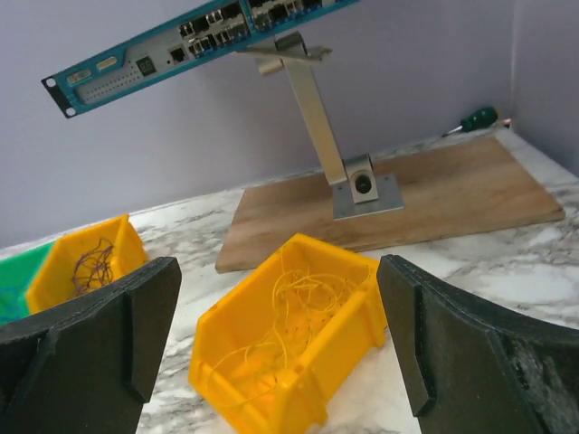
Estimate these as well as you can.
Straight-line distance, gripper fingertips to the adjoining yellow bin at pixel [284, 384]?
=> 13.9 cm
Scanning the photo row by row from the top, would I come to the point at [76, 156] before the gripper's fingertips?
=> yes
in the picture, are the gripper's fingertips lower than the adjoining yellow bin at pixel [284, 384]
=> no
